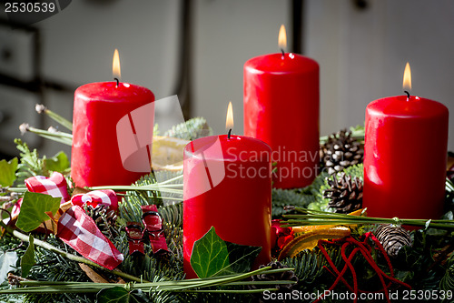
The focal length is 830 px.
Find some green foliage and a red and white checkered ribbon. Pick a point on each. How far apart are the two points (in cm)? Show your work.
Green foliage: pixel (221, 256), depth ≈ 54.8 cm
Red and white checkered ribbon: pixel (87, 238), depth ≈ 57.5 cm
Gap across the image ≈ 9.3 cm
Depth gap = 57.5 - 54.8 = 2.7 cm
Straight-line distance = sqrt(gap across the image^2 + depth gap^2) = sqrt(9.3^2 + 2.7^2) = 9.7 cm
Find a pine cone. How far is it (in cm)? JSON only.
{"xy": [276, 277], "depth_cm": 55.3}
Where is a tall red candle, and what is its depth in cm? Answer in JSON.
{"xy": [284, 114], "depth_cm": 75.2}
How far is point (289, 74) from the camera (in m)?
0.743
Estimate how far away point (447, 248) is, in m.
0.613
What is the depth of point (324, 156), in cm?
80.6
